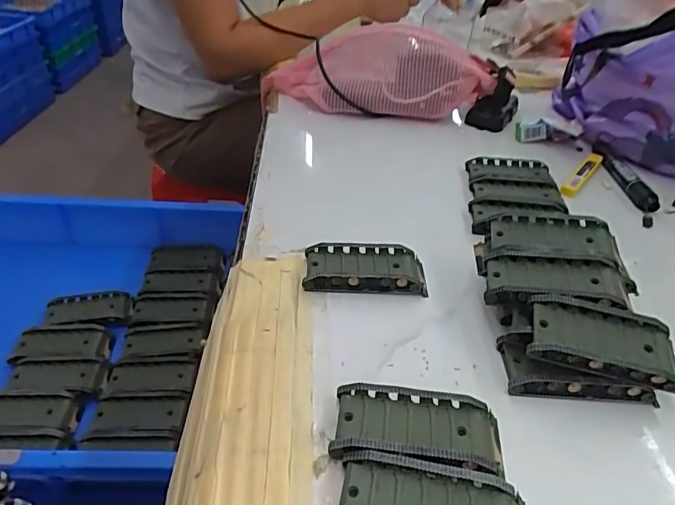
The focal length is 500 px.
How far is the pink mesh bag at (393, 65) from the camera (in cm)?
68.4
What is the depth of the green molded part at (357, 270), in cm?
40.5
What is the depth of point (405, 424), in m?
0.281
